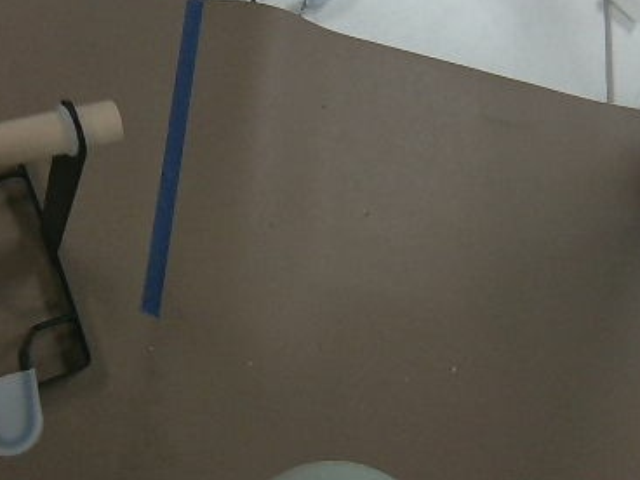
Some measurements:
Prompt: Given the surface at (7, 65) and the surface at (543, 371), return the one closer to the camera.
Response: The surface at (7, 65)

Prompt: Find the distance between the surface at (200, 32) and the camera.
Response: ~476 millimeters

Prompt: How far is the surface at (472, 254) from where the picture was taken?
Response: ~511 millimeters

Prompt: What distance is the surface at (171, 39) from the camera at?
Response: ~468 millimeters

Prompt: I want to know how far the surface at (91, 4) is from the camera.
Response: ~455 millimeters

